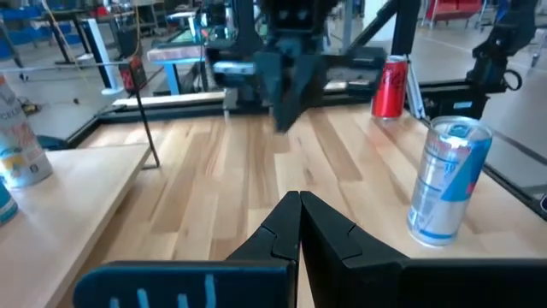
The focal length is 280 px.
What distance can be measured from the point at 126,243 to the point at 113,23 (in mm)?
5596

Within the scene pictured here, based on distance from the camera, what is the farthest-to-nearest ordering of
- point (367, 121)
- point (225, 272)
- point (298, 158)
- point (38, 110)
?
point (38, 110) > point (367, 121) > point (298, 158) > point (225, 272)

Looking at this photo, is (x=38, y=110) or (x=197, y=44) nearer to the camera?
(x=197, y=44)

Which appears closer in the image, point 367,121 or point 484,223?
point 484,223

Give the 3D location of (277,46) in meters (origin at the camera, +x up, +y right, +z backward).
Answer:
(0.109, 0.002, -0.274)

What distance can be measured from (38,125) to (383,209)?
12.726ft

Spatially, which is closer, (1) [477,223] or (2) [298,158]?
(1) [477,223]

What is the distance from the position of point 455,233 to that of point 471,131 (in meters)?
0.124

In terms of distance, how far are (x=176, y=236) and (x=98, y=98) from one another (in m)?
4.153

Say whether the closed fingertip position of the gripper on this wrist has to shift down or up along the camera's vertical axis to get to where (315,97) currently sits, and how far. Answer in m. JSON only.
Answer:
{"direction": "up", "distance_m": 0.080}

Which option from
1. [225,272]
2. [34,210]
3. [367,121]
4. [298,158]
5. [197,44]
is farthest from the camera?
[197,44]

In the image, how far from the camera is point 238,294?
0.119ft

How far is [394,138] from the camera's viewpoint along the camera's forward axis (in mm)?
533

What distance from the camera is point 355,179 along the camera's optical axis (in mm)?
429

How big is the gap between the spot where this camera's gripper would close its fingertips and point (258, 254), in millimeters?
52

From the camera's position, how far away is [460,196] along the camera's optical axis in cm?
27.3

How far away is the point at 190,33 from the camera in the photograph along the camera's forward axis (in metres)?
2.061

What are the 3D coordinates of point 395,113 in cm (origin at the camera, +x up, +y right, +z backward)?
(9.2, 25.4, -58.5)

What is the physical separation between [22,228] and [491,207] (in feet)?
1.866

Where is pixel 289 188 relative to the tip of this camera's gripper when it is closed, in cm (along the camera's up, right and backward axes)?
(-2.9, 1.1, -31.0)

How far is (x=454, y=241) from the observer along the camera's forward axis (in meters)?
0.316

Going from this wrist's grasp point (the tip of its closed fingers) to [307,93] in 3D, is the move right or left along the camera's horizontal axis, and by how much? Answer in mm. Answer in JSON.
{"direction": "right", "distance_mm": 21}

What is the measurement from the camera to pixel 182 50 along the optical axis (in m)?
1.676

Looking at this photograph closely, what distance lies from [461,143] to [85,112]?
3985 millimetres

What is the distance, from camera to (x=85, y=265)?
316 millimetres

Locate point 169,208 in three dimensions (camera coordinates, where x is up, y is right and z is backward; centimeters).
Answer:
(-7.4, -15.2, -39.7)

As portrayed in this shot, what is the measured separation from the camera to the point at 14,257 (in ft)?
0.899
